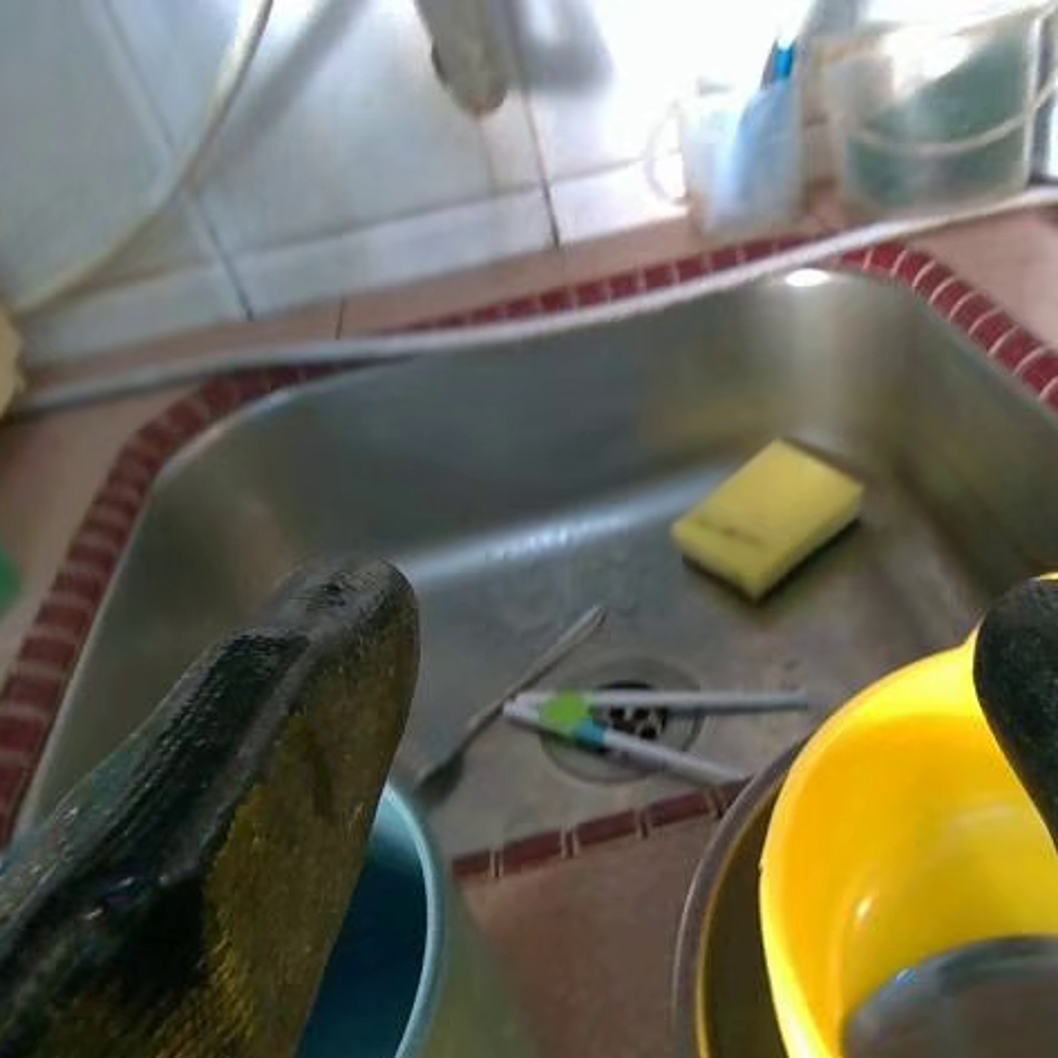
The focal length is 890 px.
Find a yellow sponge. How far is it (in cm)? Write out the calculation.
Pixel: (779, 508)
Endpoints: (705, 570), (829, 466)
Apparent size = sqrt((829 - 705)^2 + (570 - 466)^2) = 162 px
True size ≈ 9.9 cm
Distance = focal length * true size / apparent size = 890 * 9.9 / 162 = 54.4 cm
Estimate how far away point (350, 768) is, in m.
0.081
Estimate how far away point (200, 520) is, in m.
0.452
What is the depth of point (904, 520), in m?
0.517
